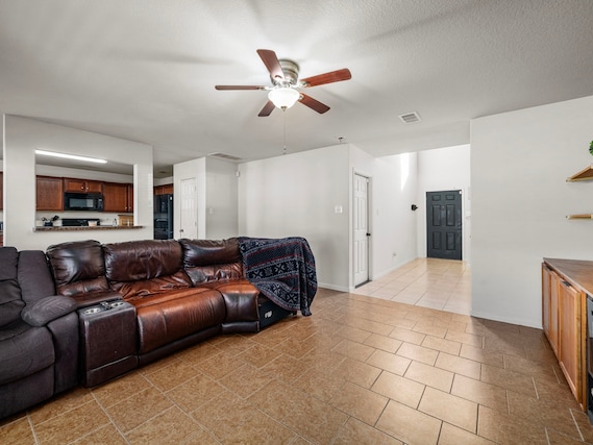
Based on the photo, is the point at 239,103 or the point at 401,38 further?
the point at 239,103

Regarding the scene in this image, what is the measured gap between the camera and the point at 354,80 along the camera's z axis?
2.52 metres

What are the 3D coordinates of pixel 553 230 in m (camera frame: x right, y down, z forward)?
(2.79, 0.09, 3.03)

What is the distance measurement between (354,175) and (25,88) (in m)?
4.28

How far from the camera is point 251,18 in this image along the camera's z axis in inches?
67.9

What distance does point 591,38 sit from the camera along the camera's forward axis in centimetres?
193

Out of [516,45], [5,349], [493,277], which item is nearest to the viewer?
[5,349]

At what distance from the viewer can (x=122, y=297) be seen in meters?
2.48

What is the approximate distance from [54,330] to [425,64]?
3.40 metres

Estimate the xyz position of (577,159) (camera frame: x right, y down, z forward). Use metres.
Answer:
(2.95, -0.66, 2.93)

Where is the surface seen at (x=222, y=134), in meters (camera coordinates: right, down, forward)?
(-1.14, -1.34, 4.14)

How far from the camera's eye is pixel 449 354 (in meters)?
2.51

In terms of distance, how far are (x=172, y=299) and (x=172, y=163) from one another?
4616mm

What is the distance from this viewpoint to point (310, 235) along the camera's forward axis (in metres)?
5.07

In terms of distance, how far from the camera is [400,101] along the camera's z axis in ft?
9.73

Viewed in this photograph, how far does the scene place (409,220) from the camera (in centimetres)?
767

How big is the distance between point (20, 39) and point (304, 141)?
10.9ft

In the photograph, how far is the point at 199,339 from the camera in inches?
103

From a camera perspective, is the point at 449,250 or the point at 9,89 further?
the point at 449,250

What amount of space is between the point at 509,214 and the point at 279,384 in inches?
125

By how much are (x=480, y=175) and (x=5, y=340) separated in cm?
460

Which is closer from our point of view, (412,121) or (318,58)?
(318,58)

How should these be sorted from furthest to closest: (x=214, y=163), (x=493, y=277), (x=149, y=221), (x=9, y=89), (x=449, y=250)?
(x=449, y=250)
(x=214, y=163)
(x=149, y=221)
(x=493, y=277)
(x=9, y=89)
